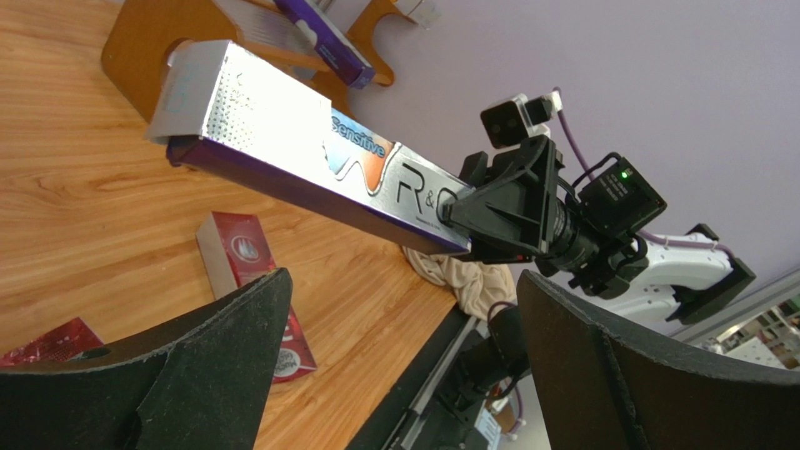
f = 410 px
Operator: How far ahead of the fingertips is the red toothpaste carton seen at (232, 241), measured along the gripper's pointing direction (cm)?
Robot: Around 17.8 centimetres forward.
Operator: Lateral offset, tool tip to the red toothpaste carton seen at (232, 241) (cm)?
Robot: Maybe 18.2 centimetres to the left.
